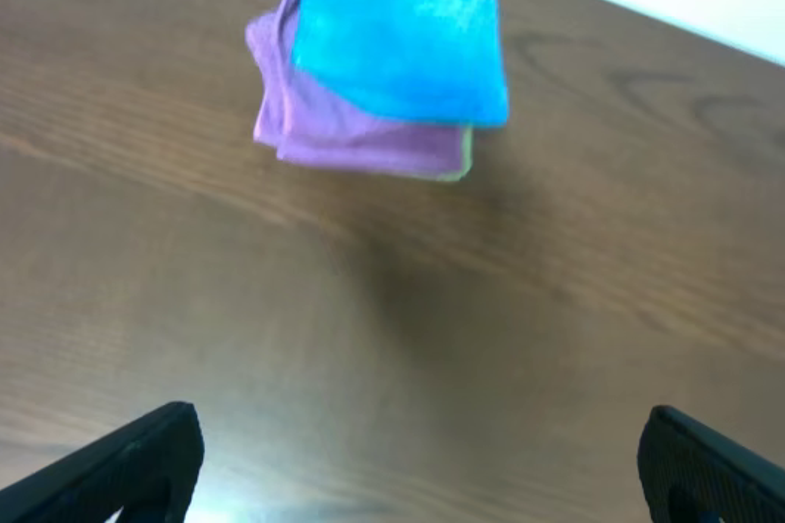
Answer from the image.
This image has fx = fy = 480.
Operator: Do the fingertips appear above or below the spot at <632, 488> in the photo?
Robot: The fingertips appear above the spot at <632, 488> in the photo.
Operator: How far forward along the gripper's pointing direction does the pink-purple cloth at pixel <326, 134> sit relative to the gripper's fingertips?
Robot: Ignoring sideways offset, the pink-purple cloth at pixel <326, 134> is ahead of the fingertips along the approach axis by 10.6 in.
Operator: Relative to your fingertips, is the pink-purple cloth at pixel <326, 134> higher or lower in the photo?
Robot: In the photo, the pink-purple cloth at pixel <326, 134> appears higher than the fingertips.
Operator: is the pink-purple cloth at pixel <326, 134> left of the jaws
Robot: Yes.
